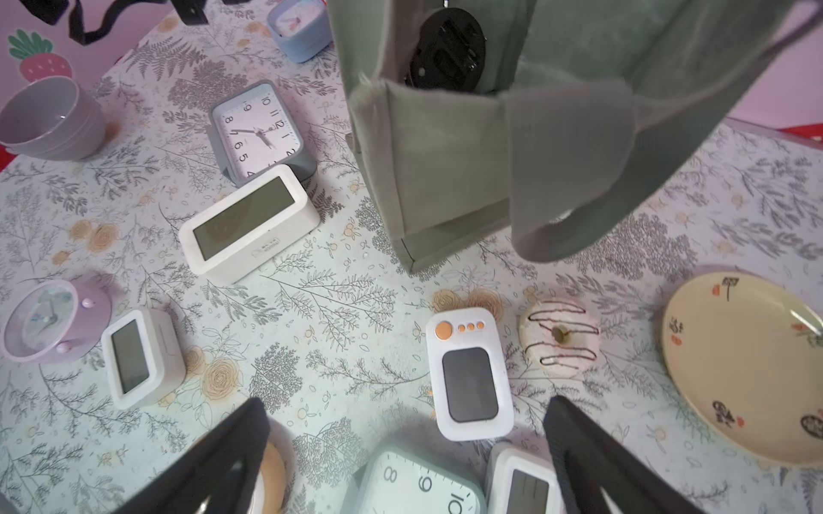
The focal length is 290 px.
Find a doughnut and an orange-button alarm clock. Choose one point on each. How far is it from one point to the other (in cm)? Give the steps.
Doughnut: pixel (559, 338), depth ≈ 27.0 cm
Orange-button alarm clock: pixel (470, 374), depth ≈ 25.5 cm
Gap in the image plane ≈ 9.1 cm
Depth gap = 27.0 - 25.5 = 1.5 cm
Total distance = √(gap in the image plane² + depth gap²) = √(9.1² + 1.5²) = 9.2 cm
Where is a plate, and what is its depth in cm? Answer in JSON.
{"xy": [747, 364], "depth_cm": 26.9}
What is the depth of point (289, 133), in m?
0.380
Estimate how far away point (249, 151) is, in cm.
37.6
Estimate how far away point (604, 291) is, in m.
0.306
